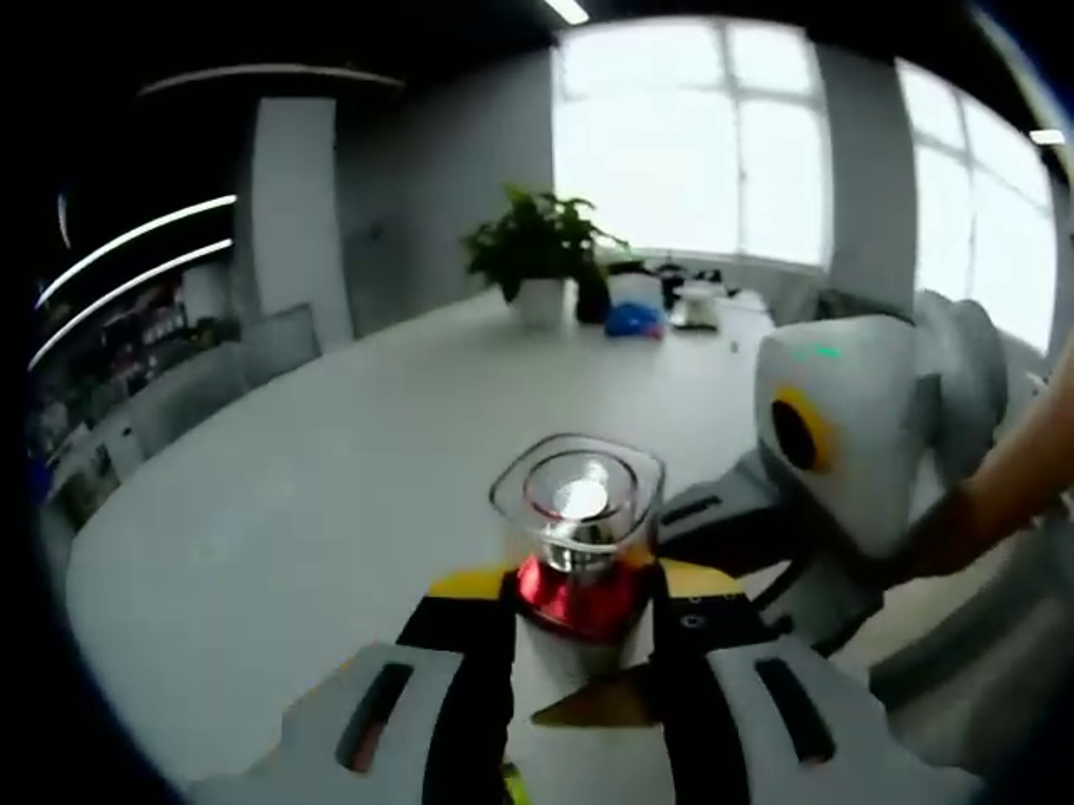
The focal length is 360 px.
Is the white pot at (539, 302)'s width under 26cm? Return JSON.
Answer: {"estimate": true}
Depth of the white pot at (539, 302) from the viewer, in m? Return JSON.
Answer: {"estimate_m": 0.80}
